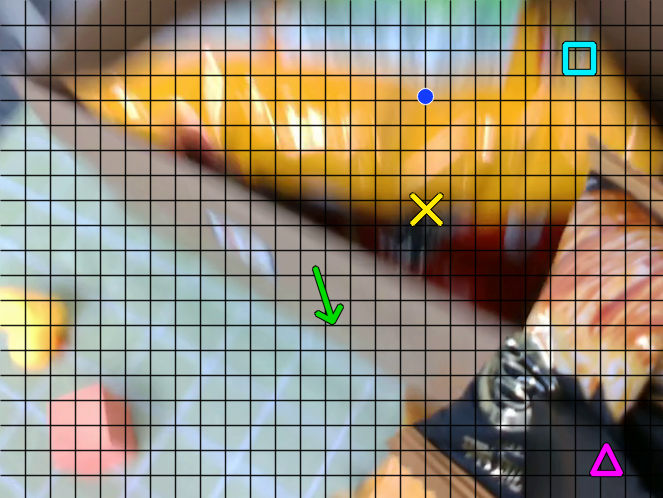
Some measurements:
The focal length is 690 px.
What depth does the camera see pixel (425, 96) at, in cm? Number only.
30.4
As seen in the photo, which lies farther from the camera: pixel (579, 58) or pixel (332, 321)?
pixel (332, 321)
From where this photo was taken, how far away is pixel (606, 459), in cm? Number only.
9.2
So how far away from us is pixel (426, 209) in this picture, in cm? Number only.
32.5
